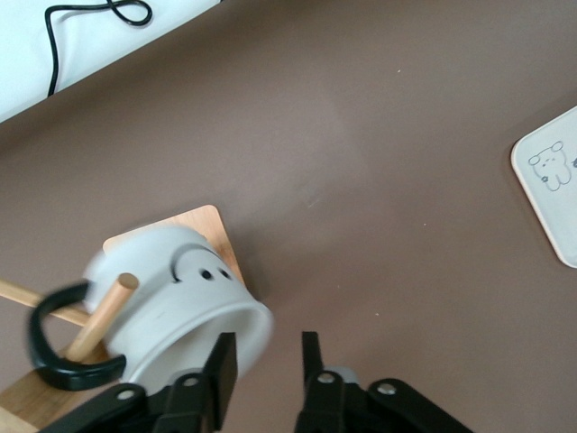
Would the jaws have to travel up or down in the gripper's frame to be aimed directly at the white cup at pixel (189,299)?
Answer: Up.
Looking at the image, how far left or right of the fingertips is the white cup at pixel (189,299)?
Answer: 0.04 m to the left.
